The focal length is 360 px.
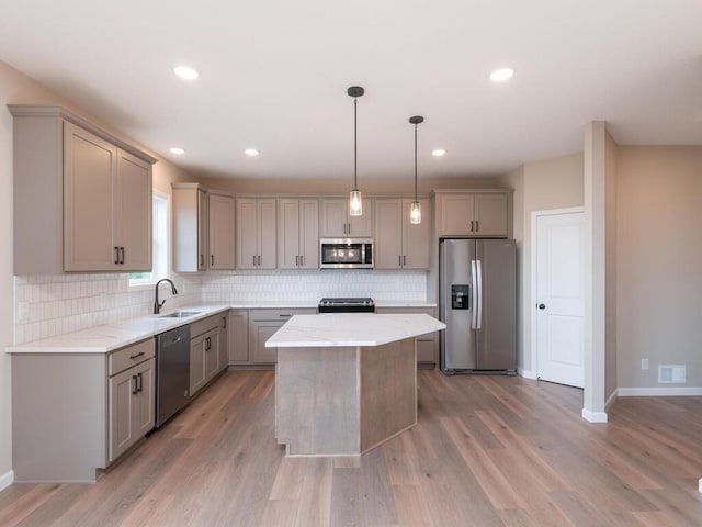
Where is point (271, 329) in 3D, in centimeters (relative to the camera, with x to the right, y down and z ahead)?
(-106, 88, 477)

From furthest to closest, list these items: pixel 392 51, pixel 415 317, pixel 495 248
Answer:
1. pixel 495 248
2. pixel 415 317
3. pixel 392 51

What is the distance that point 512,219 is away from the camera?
15.8 feet

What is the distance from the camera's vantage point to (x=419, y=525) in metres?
1.92

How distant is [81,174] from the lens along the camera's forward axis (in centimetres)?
246

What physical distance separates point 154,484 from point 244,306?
8.47 ft

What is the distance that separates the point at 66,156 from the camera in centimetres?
233

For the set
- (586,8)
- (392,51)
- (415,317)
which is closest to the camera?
(586,8)

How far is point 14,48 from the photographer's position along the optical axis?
6.86ft

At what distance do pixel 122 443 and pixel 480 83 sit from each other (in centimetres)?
354

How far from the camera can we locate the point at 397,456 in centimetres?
262

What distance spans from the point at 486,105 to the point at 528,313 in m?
2.68

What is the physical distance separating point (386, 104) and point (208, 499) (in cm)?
299

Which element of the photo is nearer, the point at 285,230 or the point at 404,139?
the point at 404,139

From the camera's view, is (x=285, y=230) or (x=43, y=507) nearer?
(x=43, y=507)

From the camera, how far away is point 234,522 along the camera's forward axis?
6.41ft

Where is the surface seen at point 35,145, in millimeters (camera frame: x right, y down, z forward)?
(-2015, -753, 2291)

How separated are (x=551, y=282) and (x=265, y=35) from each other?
12.9 feet

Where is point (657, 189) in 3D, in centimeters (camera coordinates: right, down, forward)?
(324, -78, 379)

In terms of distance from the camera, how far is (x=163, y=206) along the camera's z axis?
14.2ft

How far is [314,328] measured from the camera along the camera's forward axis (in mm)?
2838

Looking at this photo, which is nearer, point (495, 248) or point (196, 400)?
point (196, 400)

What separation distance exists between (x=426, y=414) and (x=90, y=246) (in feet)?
10.1
